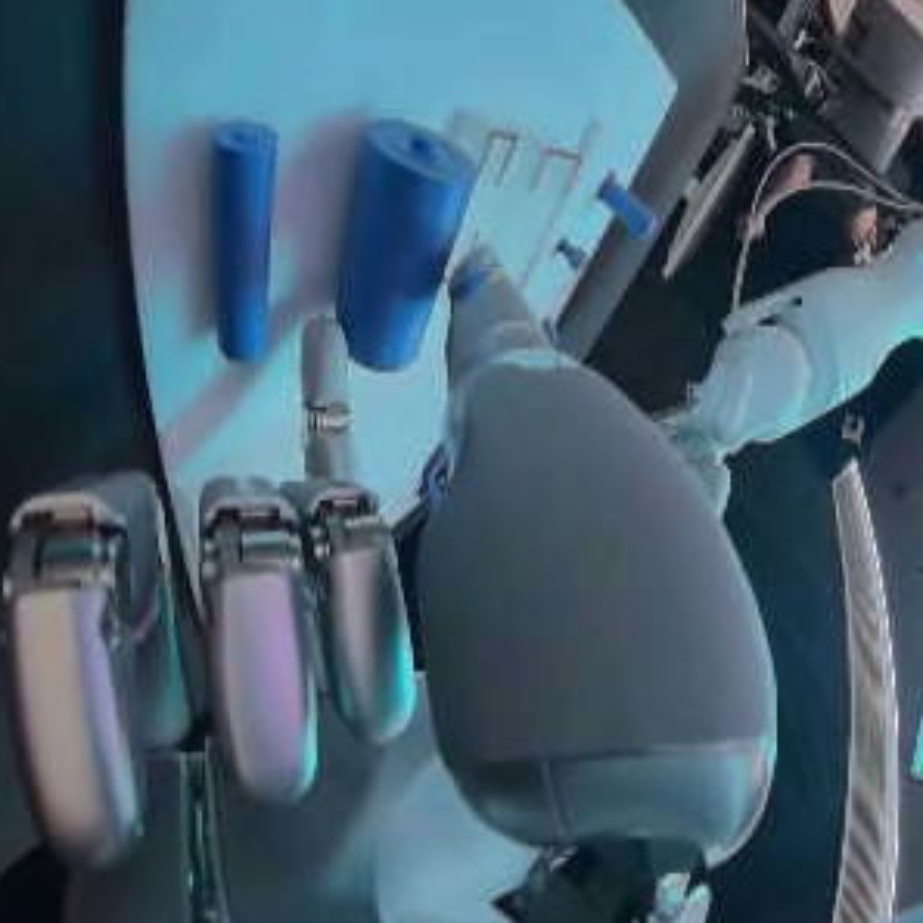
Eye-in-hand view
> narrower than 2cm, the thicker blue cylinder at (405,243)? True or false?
False
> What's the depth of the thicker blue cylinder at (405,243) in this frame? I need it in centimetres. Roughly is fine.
11
